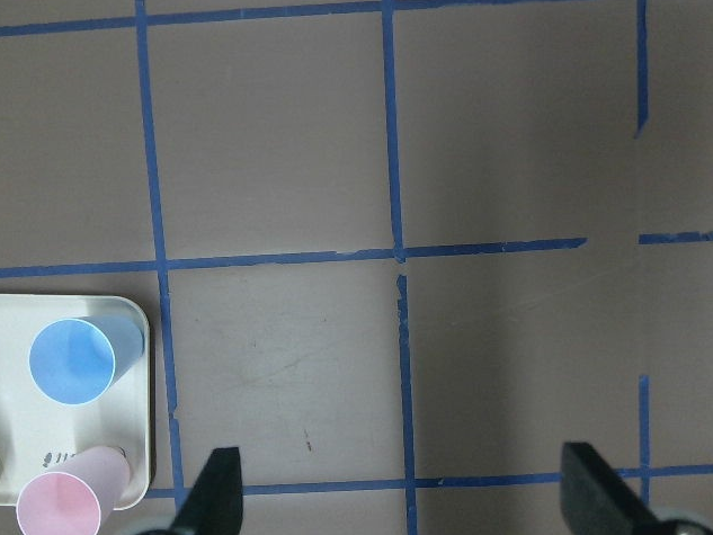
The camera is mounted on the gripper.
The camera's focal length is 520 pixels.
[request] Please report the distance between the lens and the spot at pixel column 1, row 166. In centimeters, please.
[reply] 52.3 centimeters.
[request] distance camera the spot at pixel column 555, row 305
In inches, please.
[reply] Somewhere near 20.7 inches.
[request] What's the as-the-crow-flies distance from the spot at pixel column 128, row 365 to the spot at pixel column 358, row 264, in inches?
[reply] Best guess: 9.4 inches.
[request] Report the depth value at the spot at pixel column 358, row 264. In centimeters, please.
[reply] I'd estimate 52.5 centimeters.
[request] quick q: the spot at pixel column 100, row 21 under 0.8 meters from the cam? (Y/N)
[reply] Y
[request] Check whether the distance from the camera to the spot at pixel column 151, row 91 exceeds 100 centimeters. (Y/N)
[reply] N
